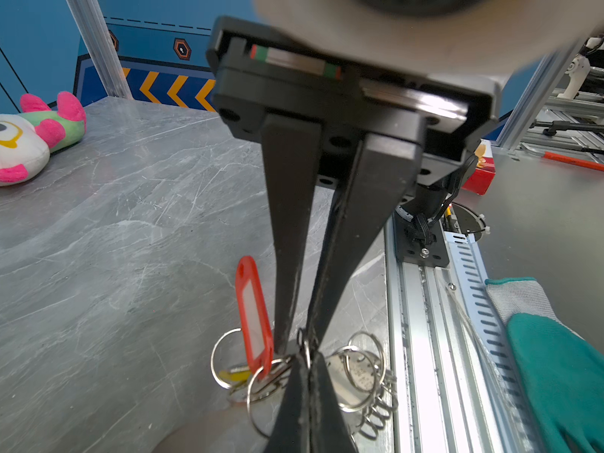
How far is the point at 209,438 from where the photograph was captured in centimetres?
21.2

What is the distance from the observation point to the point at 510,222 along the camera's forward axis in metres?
0.407

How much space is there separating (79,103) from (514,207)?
0.795 meters

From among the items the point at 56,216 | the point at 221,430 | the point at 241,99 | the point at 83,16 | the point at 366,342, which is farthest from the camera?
the point at 83,16

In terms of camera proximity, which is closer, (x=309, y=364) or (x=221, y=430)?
(x=309, y=364)

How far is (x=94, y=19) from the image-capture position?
60.6 cm

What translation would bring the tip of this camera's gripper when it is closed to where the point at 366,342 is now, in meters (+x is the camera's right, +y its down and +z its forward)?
(0.066, 0.065, 0.174)

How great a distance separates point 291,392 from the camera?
73 mm

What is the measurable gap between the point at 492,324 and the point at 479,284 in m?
0.052

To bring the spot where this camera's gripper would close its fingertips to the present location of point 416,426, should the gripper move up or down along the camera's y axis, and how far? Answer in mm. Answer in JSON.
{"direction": "down", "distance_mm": 116}

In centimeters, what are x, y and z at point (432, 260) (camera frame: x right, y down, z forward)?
(17.7, 4.3, 33.9)

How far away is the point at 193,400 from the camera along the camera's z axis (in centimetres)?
22.9

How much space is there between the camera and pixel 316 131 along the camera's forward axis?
0.258 ft

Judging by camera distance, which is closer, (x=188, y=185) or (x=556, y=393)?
(x=556, y=393)

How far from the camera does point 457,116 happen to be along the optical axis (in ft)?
0.277

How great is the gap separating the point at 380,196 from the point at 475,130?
0.141 ft

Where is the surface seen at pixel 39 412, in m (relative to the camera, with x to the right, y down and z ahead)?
(-0.217, 0.144, 0.220)

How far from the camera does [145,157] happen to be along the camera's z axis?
1.580 feet

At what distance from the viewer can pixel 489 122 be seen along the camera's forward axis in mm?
82

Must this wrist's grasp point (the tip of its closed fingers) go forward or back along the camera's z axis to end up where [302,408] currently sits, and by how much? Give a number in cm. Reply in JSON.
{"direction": "back", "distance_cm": 2.7}

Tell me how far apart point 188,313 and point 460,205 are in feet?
1.440

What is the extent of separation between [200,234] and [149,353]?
150 mm

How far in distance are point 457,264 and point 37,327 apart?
1.612 ft

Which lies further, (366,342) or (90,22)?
(90,22)

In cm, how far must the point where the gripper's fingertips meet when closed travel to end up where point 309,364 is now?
1.2

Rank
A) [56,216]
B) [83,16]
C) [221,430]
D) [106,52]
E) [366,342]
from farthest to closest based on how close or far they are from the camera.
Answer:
1. [106,52]
2. [83,16]
3. [56,216]
4. [366,342]
5. [221,430]

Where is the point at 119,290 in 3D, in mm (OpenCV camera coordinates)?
(-207, 67, 297)
